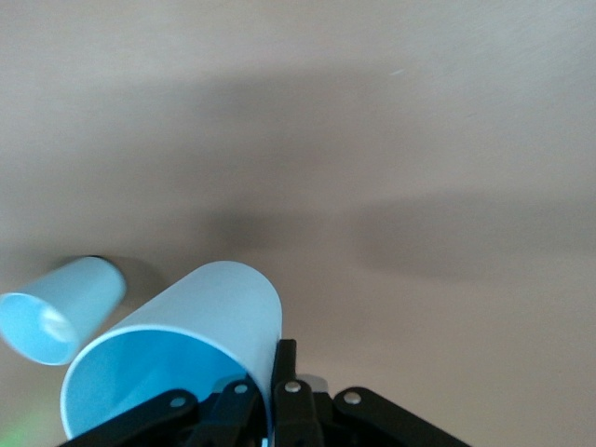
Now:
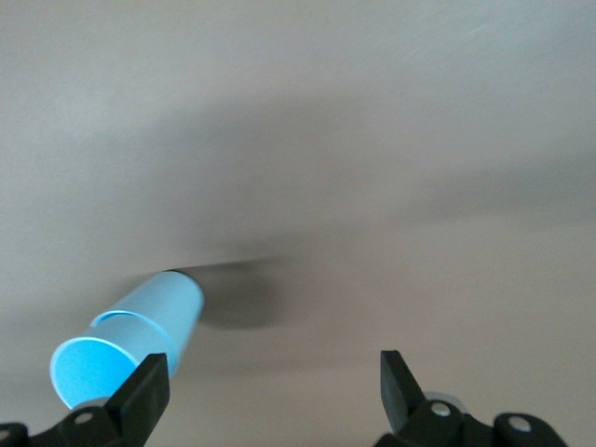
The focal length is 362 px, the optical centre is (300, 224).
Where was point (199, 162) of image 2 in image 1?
[126, 155]
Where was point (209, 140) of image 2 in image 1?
[136, 135]
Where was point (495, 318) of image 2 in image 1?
[398, 346]
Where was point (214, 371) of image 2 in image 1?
hidden
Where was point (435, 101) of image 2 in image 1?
[352, 132]
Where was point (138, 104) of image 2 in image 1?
[68, 89]
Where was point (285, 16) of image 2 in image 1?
[213, 25]
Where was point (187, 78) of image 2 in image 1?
[117, 72]
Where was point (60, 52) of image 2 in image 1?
out of view
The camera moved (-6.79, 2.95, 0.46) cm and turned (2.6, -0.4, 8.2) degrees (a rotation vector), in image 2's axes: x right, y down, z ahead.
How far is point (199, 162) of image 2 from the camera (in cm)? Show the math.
Same point in image 1: (126, 155)
Lens distortion: small
Without the rotation = (126, 155) rotated by (-2.6, 0.4, -8.2) degrees = (123, 197)
Shift in x = 123 - 199 = -76 px
Pixels from centre = 123 - 300 = -177 px
Depth = (focal length * move right - pixels from centre * move ahead) / shift = (362 * (-6.79) - (-177) * 0.46) / (-76) = (-2457.98 - (-81.42)) / (-76) = -2376.56 / (-76) = 31.3 cm
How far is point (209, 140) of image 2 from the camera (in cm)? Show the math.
Same point in image 1: (136, 135)
Lens distortion: small
Without the rotation = (136, 135) rotated by (-2.6, 0.4, -8.2) degrees = (131, 176)
Shift in x = 131 - 209 = -78 px
Pixels from centre = 131 - 300 = -169 px
Depth = (focal length * move right - pixels from centre * move ahead) / shift = (362 * (-6.79) - (-169) * 0.46) / (-78) = (-2457.98 - (-77.74)) / (-78) = -2380.24 / (-78) = 30.5 cm
